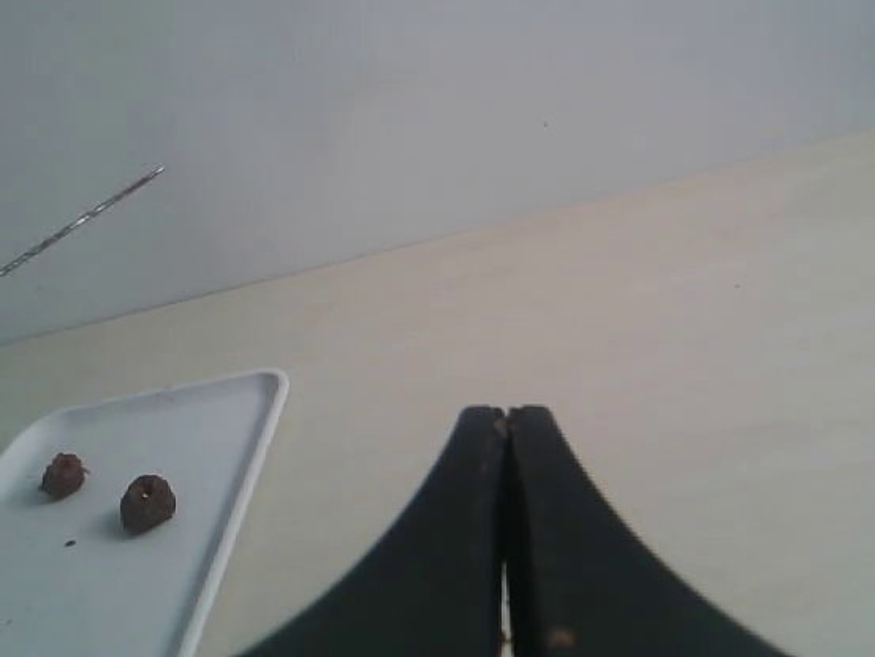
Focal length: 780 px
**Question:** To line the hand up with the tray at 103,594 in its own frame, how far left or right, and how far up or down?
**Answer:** Left 19.8 centimetres, down 23.0 centimetres.

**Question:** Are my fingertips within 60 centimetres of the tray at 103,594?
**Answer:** Yes.

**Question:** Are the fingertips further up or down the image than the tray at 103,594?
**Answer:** Up.

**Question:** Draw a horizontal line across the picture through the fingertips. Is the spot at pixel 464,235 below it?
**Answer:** No.

